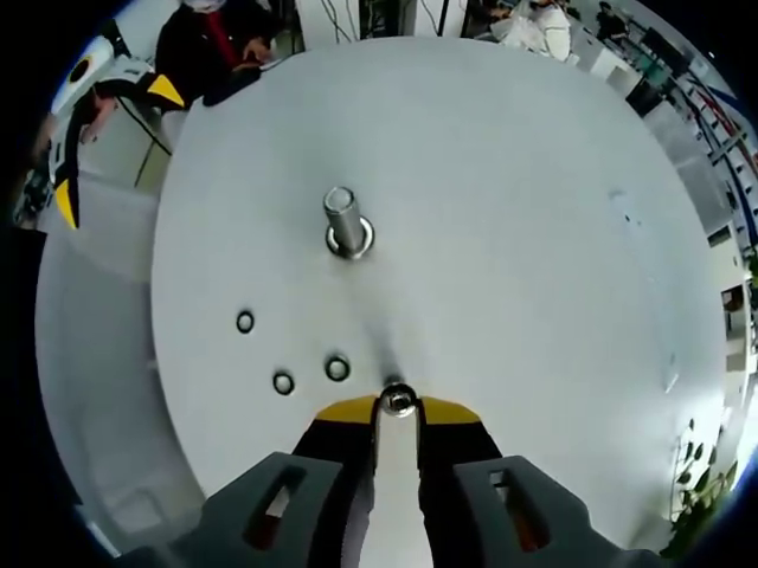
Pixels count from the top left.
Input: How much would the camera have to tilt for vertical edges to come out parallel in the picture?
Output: 76°.
